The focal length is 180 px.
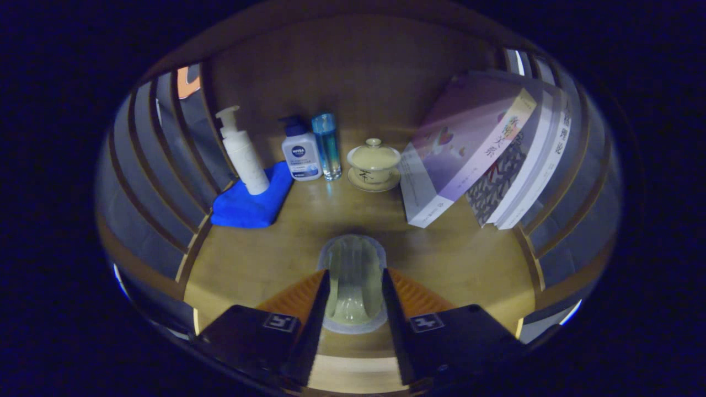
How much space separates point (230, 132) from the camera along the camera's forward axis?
0.640 ft

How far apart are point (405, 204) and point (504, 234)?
0.569ft

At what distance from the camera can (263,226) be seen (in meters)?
0.240

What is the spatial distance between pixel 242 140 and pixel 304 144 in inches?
3.96

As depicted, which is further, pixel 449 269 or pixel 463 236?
pixel 463 236

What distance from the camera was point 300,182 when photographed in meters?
0.314

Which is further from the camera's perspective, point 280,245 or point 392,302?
point 280,245

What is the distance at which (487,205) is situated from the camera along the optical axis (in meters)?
0.210

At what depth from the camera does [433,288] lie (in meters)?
0.171

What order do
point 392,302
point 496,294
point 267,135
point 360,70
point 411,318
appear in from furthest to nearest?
point 267,135 → point 360,70 → point 496,294 → point 392,302 → point 411,318

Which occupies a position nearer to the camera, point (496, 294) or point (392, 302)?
point (392, 302)

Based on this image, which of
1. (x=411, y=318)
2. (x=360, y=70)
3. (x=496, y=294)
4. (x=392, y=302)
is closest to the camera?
(x=411, y=318)

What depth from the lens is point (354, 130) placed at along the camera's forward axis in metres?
0.277

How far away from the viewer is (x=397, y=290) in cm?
10.6

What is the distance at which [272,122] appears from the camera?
0.841 ft

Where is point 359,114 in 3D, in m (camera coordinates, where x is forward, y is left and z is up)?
(0.254, -0.002, 0.166)

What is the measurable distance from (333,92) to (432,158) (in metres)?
0.184

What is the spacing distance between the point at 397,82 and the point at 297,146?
7.61 inches

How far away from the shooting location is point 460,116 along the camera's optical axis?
0.536 feet

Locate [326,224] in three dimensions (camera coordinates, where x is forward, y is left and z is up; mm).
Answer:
(248, 44, -29)

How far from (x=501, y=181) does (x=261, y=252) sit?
1.098ft

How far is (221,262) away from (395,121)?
14.64 inches

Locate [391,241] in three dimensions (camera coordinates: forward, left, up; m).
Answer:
(0.222, -0.042, -0.052)
